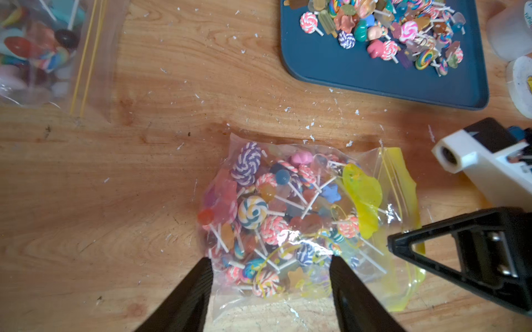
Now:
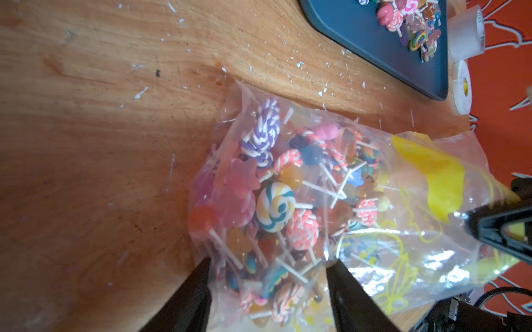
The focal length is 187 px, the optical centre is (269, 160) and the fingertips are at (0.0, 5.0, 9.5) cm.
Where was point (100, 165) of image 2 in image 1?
[160, 186]
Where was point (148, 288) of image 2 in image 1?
[181, 257]
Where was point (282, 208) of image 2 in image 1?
[255, 213]
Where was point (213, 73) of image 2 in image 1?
[221, 128]
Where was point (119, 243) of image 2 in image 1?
[167, 229]
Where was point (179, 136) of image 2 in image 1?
[199, 168]
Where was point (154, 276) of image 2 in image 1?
[183, 251]
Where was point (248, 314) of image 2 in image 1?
[235, 286]
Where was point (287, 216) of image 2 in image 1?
[259, 218]
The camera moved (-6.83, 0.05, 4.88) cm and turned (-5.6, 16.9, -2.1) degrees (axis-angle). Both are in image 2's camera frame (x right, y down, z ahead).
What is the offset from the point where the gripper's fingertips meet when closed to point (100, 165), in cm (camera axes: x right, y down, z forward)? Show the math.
Same point in image 1: (160, 186)
Lens distortion: small
Without the rotation = (160, 186) rotated by (5.6, -16.9, 2.1) degrees = (68, 166)
Disparity in x = 68 - 100 = -32 px
Pixels from centre = 68 - 269 = -201 px
Depth = (focal length * move right - pixels from centre * move ahead) / disparity = (187 * (-6.83) - (-201) * 4.88) / (-32) = (-1277.21 - (-980.88)) / (-32) = -296.33 / (-32) = 9.3 cm
Right of the camera = (x - centre x) * depth / focal length = (100 - 269) * 9.3 / 187 = -8.4 cm
Down from the camera = (y - centre y) * depth / focal length = (165 - 160) * 9.3 / 187 = 0.2 cm
From the fingertips = (right, down, depth) - fingertips = (-8.4, 0.2, 9.3) - (0.0, 5.0, 9.5) = (-8.4, -4.8, -0.2) cm
Would the fingertips close on that exact spot? no
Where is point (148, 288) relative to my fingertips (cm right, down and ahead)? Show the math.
Same point in image 1: (181, 257)
Lens distortion: small
Without the rotation = (181, 257) rotated by (5.6, -16.9, 2.1) degrees = (103, 248)
Disparity in x = 103 - 148 = -45 px
Pixels from centre = 103 - 269 = -166 px
Depth = (focal length * move right - pixels from centre * move ahead) / disparity = (187 * (-6.83) - (-166) * 4.88) / (-45) = (-1277.21 - (-810.08)) / (-45) = -467.13 / (-45) = 10.4 cm
Right of the camera ~ -6.7 cm
Down from the camera ~ 6.7 cm
From the fingertips = (right, down, depth) - fingertips = (-6.7, 6.7, 10.4) - (0.0, 5.0, 9.5) = (-6.7, 1.7, 0.9) cm
Would the fingertips close on that exact spot? no
